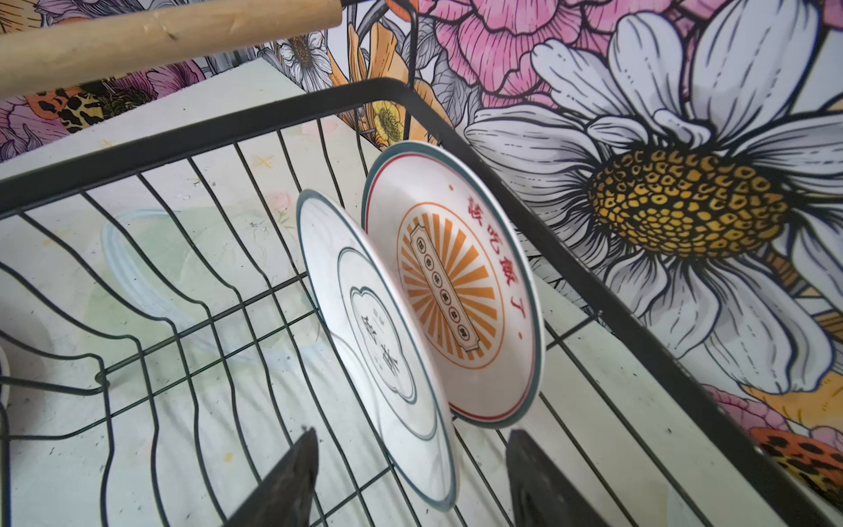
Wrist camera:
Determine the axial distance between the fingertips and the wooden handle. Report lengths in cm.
9.1 centimetres

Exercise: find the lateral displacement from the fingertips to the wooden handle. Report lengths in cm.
left: 14.5 centimetres

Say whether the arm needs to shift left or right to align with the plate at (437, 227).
right

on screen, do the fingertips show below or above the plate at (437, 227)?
below

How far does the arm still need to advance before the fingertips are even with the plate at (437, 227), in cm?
11.5 centimetres

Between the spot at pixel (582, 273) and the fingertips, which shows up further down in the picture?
the fingertips

